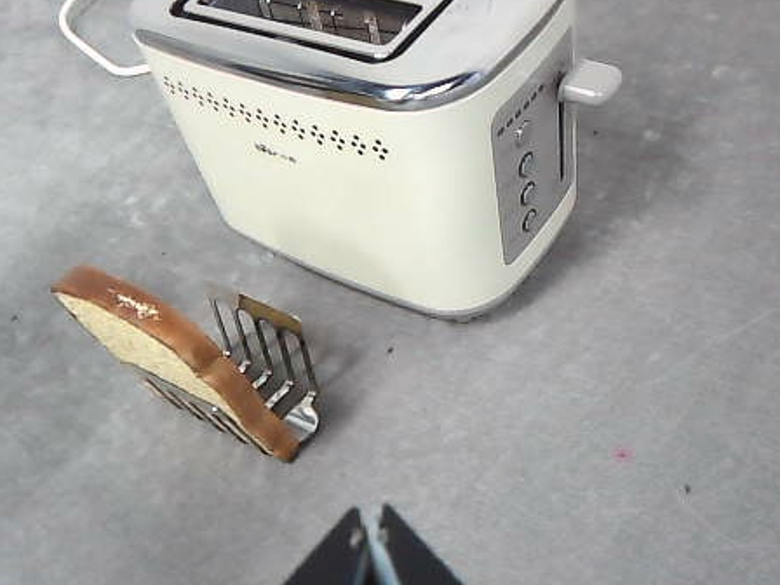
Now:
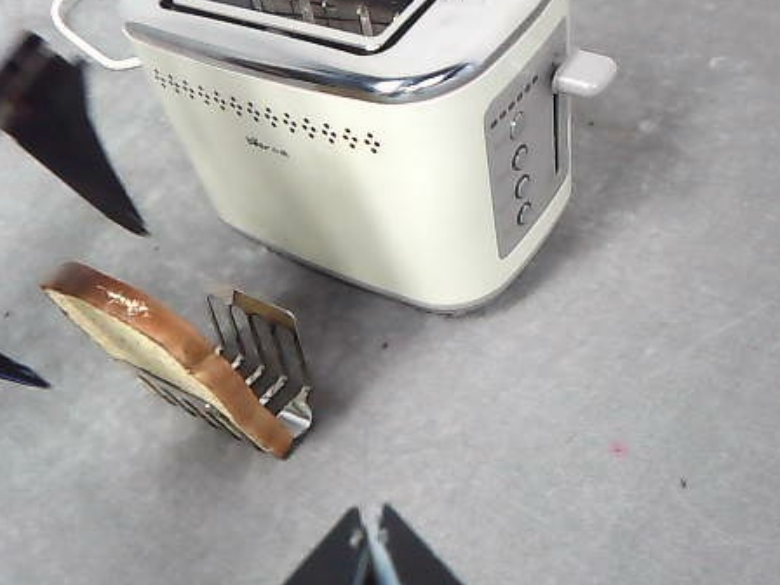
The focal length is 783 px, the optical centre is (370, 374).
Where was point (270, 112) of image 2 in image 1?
[279, 119]
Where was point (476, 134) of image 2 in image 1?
[482, 142]
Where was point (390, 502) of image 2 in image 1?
[392, 503]
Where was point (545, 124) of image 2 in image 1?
[551, 132]
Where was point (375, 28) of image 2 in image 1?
[383, 37]
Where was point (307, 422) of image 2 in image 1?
[312, 426]
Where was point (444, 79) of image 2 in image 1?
[452, 87]
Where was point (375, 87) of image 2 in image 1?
[383, 95]
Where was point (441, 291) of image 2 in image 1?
[446, 297]
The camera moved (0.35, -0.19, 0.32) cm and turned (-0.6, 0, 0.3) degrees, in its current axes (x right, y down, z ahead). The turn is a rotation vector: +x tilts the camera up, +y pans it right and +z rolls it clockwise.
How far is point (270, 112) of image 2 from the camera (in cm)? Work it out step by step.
In image 1: (279, 119)
Lens distortion: small
With the camera's turn undone = (279, 119) rotated by (0.6, 0, -0.3) degrees = (277, 110)
Shift in x = 277 − 270 = 7 px, too small to triangulate
Depth by eye ≈ 41.8 cm
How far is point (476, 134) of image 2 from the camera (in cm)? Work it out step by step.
In image 1: (482, 142)
Lens distortion: small
With the camera's turn undone = (482, 142) rotated by (0.6, 0, -0.3) degrees = (481, 132)
Shift in x = 481 − 476 = 5 px, too small to triangulate
Depth by eye ≈ 38.0 cm
